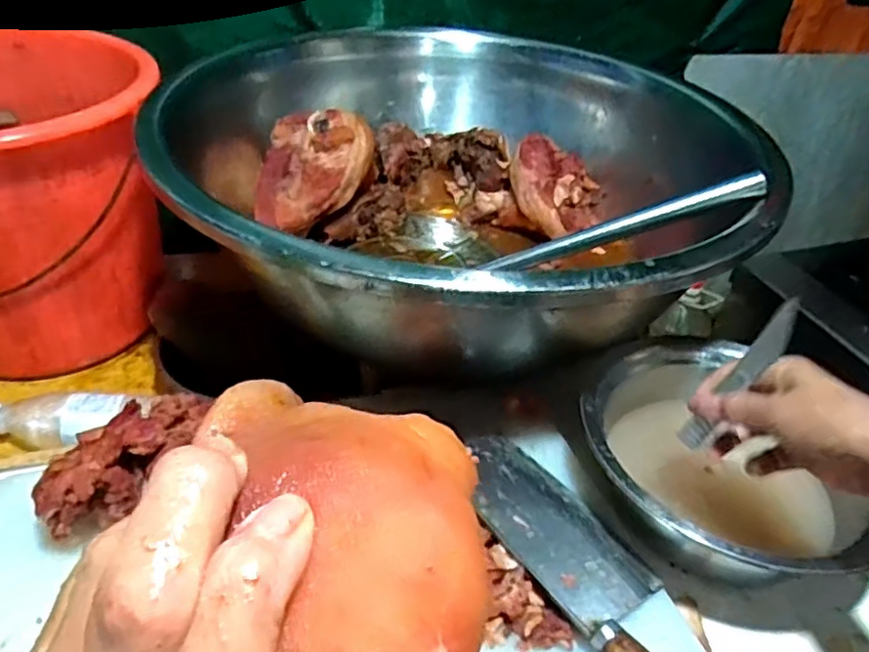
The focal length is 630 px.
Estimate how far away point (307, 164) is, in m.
0.717
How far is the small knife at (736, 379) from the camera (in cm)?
46.2
